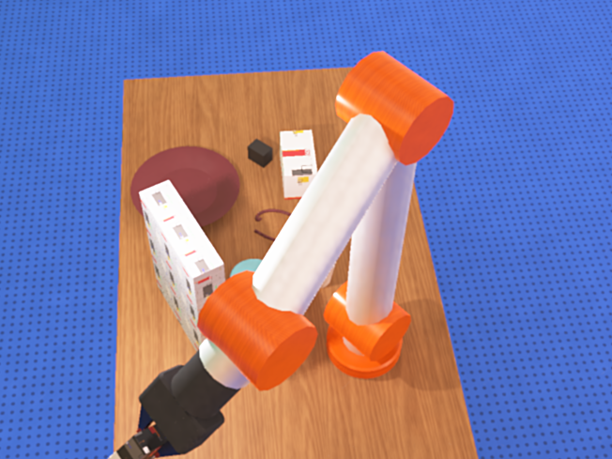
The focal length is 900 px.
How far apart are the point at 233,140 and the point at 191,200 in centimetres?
18.9

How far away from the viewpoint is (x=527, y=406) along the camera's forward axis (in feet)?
7.929

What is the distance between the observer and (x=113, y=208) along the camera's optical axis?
279.8 cm

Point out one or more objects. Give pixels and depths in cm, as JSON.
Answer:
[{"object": "box", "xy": [180, 257], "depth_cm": 142.1}, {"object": "block", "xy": [260, 153], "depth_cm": 188.5}, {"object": "plate", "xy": [191, 179], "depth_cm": 188.2}]

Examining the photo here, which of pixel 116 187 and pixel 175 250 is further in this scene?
pixel 116 187

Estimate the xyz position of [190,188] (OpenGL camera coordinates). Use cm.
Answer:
(-24.0, 8.5, -186.8)

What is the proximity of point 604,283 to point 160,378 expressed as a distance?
182.6cm

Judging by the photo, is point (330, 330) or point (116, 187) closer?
point (330, 330)

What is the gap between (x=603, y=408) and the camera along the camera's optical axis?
241.8 centimetres

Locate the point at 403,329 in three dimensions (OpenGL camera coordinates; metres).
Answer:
(0.169, -0.175, -1.573)

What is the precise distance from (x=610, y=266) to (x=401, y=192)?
1661 mm

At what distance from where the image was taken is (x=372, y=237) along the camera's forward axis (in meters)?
1.326

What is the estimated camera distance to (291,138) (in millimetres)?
1859

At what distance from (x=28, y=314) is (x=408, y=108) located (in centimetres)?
176.3

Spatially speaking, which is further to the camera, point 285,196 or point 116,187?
point 116,187

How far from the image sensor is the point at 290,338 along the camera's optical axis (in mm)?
1082

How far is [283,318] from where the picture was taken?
1.092 metres

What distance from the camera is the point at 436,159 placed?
2.950 m
